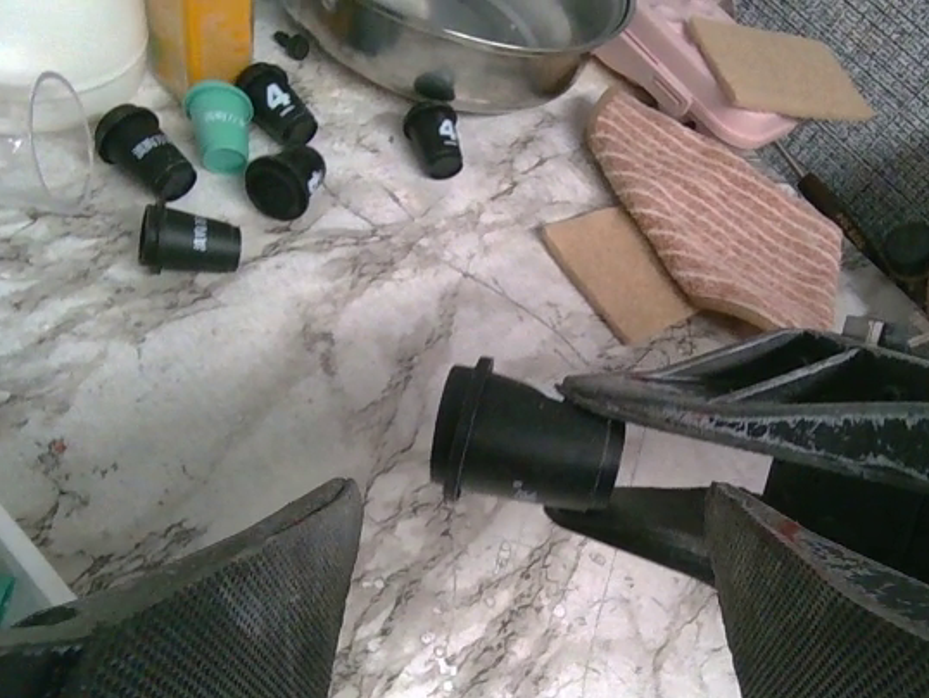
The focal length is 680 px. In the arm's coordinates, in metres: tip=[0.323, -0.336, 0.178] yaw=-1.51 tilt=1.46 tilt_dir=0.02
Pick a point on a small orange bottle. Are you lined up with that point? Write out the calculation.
Small orange bottle: at (202, 35)
Spot straight below the gripper: (380, 663)
Gap right in the image ≈ -0.145 m
Gap up in the image ≈ 0.301 m
Image right, in the arm's axes = (cos(yaw), sin(yaw)) = (cos(-1.51), sin(-1.51)) = (0.061, -0.998)
Image up, in the arm's axes = (-sin(yaw), cos(yaw)) = (0.998, 0.061)
Move = gap right × image right + gap up × image up = -0.145 × (0.061, -0.998) + 0.301 × (0.998, 0.061) = (0.292, 0.163) m
New position = tip + move = (0.323, -0.336) + (0.292, 0.163) = (0.615, -0.173) m
Length of the move = √(0.292² + 0.163²) = 0.334 m
Lined up (within 0.02 m)? 0.334 ≥ 0.02, so no
